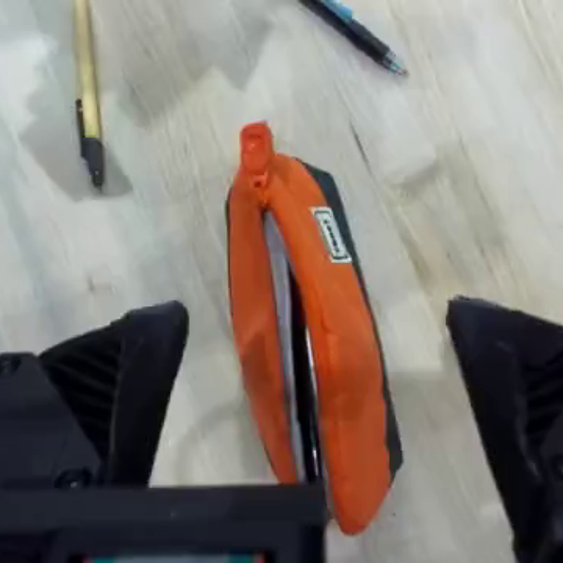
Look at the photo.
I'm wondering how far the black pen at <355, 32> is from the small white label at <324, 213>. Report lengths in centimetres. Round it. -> 14 cm.
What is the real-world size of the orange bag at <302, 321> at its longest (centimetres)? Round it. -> 22 cm.
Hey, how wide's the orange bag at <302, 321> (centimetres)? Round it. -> 8 cm.
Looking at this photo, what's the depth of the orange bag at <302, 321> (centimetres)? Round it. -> 30 cm.
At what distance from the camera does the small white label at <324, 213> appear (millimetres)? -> 351 mm.
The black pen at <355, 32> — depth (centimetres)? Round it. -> 40 cm.
